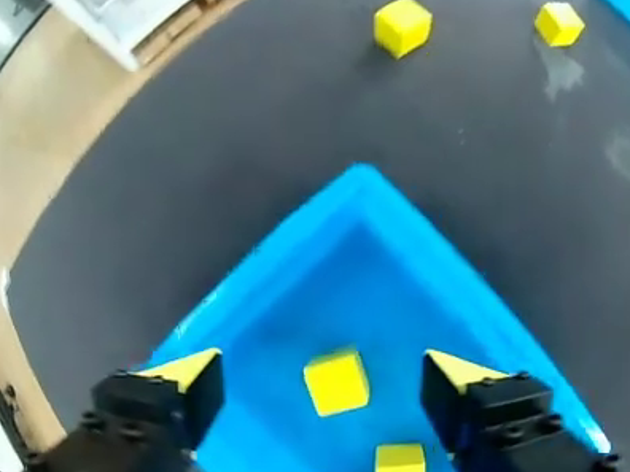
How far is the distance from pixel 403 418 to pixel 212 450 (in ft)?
0.400

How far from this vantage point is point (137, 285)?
23.9 centimetres

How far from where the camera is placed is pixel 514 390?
0.233 ft

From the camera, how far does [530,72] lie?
8.29 inches

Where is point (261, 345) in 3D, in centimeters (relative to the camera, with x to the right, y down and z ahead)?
(-3.6, 7.3, 21.4)

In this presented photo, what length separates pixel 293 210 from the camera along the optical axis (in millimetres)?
226

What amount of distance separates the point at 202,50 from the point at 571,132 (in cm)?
32.6

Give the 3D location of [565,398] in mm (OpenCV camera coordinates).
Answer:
(126, 83, 119)

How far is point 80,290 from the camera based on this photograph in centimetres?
24.9

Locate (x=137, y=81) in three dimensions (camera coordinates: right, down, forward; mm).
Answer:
(-749, -644, 1159)

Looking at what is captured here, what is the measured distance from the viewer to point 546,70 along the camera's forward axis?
20.8 cm

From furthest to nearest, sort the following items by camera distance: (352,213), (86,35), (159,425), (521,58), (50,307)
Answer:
(86,35)
(50,307)
(521,58)
(352,213)
(159,425)

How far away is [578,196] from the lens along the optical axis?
193 mm

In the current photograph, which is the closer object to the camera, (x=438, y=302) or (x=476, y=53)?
(x=438, y=302)

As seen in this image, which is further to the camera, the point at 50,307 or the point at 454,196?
the point at 50,307

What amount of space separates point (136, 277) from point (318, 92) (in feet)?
0.666

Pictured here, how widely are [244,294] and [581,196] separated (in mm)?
243

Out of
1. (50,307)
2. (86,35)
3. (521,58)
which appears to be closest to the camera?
(521,58)

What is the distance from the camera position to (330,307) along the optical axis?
0.210m

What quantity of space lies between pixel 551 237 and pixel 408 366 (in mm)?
135

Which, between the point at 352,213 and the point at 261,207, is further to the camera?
the point at 261,207

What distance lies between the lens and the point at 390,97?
0.741 ft

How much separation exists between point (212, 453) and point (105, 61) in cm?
172.3
